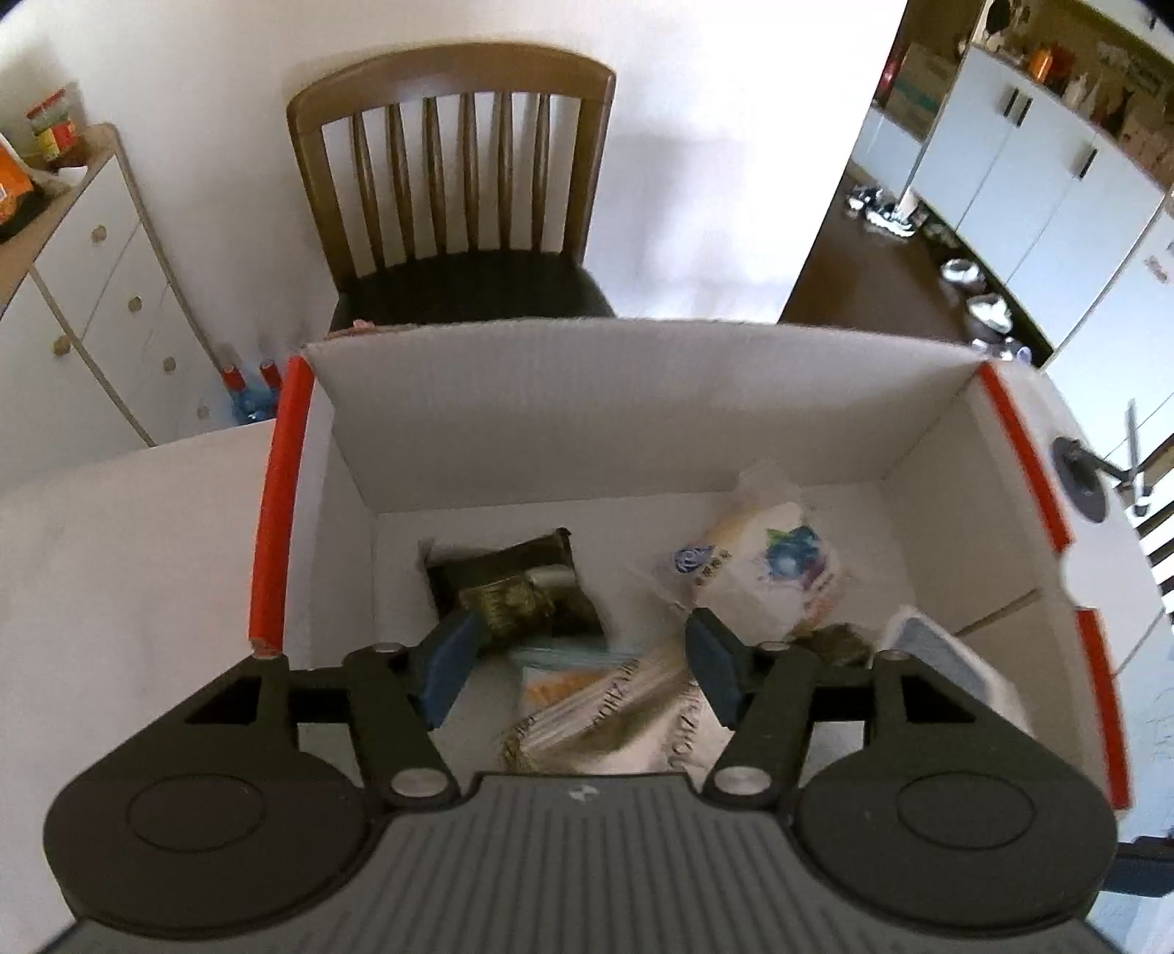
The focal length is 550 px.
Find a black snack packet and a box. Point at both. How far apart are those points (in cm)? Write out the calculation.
Black snack packet: at (523, 591), depth ≈ 20.1 cm
Box: at (613, 432), depth ≈ 21.2 cm
Offset across the image ≈ 6.9 cm
Depth offset = 21.2 - 20.1 = 1.1 cm
Total distance = √(offset across the image² + depth offset²) = √(6.9² + 1.1²) = 7.0 cm
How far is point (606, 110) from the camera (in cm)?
64.4
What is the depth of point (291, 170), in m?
0.648
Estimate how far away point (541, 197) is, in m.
0.780
